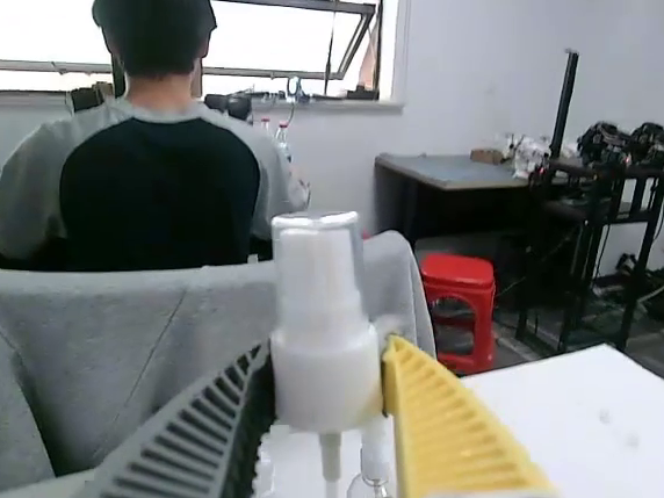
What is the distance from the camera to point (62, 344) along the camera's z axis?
1.590 feet

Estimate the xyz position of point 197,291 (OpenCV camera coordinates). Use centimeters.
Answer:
(-12.9, 4.1, 50.3)

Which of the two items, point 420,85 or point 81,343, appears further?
point 420,85

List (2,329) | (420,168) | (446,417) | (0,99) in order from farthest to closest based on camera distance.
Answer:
(420,168) → (0,99) → (2,329) → (446,417)

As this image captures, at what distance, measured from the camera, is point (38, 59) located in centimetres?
160.4

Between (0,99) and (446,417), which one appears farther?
(0,99)

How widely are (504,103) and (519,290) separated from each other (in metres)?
0.81

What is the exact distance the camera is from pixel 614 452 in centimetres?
57.1

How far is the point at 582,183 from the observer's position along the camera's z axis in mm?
1830

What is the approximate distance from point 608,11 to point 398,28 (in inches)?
39.94

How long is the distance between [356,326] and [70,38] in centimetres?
184.0

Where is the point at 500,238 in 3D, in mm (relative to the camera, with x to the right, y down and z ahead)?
(722, -45, 2247)

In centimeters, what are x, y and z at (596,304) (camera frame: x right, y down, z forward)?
(110.9, 23.4, 222.4)

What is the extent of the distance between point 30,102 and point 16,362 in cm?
145.0

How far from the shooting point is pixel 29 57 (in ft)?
5.23

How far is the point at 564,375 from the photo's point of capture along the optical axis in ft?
2.32

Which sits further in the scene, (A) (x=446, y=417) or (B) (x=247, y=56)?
(B) (x=247, y=56)

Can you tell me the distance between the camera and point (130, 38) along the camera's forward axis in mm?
680

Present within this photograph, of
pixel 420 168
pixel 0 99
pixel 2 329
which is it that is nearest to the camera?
pixel 2 329

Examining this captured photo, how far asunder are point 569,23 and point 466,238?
102.3cm

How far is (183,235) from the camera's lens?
0.73 meters

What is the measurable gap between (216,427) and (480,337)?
1696 mm

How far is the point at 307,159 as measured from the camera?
6.823ft
